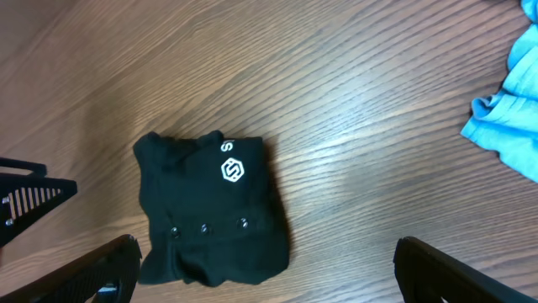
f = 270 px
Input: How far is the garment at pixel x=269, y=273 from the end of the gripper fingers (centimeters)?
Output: Approx. 23.1 centimeters
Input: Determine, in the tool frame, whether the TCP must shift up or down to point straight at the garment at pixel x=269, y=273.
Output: Down
